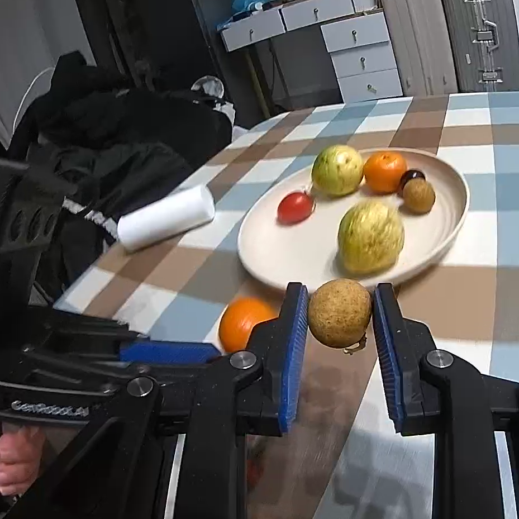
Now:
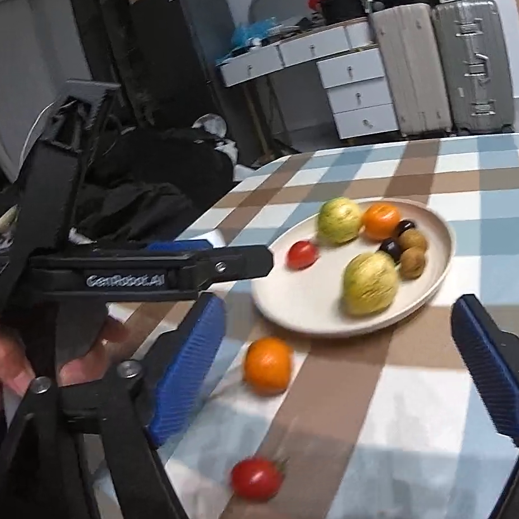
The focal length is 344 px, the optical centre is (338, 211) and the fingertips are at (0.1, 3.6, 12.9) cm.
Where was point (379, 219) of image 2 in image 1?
[383, 168]
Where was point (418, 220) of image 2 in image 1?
[427, 171]
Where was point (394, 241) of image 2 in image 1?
[400, 192]
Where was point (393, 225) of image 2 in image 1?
[398, 175]
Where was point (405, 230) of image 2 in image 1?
[412, 179]
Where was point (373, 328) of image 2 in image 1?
[375, 287]
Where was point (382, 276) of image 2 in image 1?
[386, 227]
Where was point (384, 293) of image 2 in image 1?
[388, 247]
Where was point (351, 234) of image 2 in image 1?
[350, 186]
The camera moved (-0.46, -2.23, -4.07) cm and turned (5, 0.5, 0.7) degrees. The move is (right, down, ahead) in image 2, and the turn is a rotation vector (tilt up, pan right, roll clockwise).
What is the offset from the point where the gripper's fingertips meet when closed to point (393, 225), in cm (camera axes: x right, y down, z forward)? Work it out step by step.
In image 1: (398, 175)
Lens distortion: small
Corrected for the turn = (398, 175) rotated by (-5, -0.5, -0.7) degrees = (394, 204)
Parallax in y = 204 − 225 = -21 px
Pixels from centre = 204 − 211 = -7 px
Depth = (focal length × move down − pixels from centre × move ahead) / parallax = (344 × (-2.23) − (-7) × (-4.07)) / (-21) = (-767.12 − 28.49) / (-21) = -795.61 / (-21) = 37.9 cm
Right of the camera = (x − centre x) × depth / focal length = (393 − 338) × 37.9 / 344 = 6.1 cm
Down from the camera = (y − centre y) × depth / focal length = (225 − 211) × 37.9 / 344 = 1.5 cm
From the fingertips = (right, down, depth) − fingertips = (6.1, 1.5, 37.9) − (0.1, 3.6, 12.9) = (6.0, -2.1, 25.0) cm
Between the fingers? no
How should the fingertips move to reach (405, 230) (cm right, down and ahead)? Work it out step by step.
In image 1: (412, 179)
Lens distortion: small
Corrected for the turn = (412, 179) rotated by (-5, -0.5, -0.7) degrees = (408, 208)
Parallax in y = 208 − 230 = -22 px
Pixels from centre = 208 − 211 = -3 px
Depth = (focal length × move down − pixels from centre × move ahead) / parallax = (344 × (-2.23) − (-3) × (-4.07)) / (-22) = (-767.12 − 12.21) / (-22) = -779.33 / (-22) = 35.4 cm
Right of the camera ≈ 7.1 cm
Down from the camera ≈ 2.0 cm
From the fingertips = (right, down, depth) − fingertips = (7.1, 2.0, 35.4) − (0.1, 3.6, 12.9) = (7.0, -1.6, 22.5) cm
Between the fingers? no
